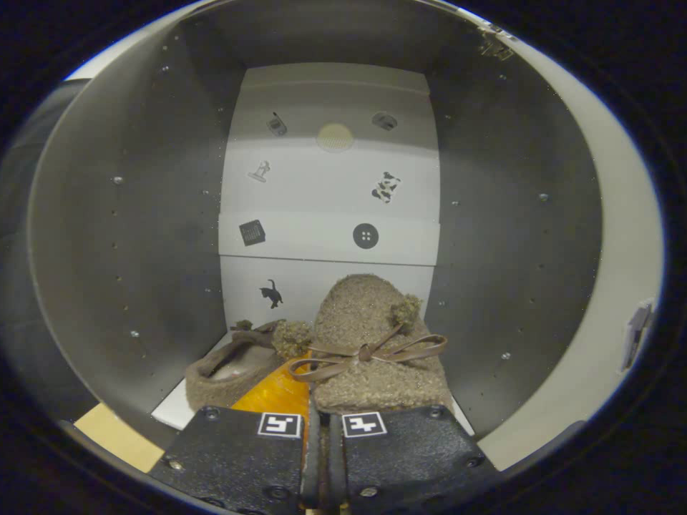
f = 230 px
Prompt: Estimate the distance from the camera to the spot at pixel (273, 151). (Unit: centimeters)
Response: 32.2 cm

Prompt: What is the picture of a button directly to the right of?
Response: It is to the right of a dark square picture on the white panel.

Prompt: Please determine whether the spot at pixel (435, 185) is closer to the camera than the spot at pixel (504, 357). Reply YES or NO.
Response: NO

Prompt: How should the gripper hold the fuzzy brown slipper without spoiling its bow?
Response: Gently, by the fuzzy sides

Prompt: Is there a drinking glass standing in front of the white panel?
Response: No, there isn't

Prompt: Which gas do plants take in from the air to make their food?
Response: Carbon dioxide

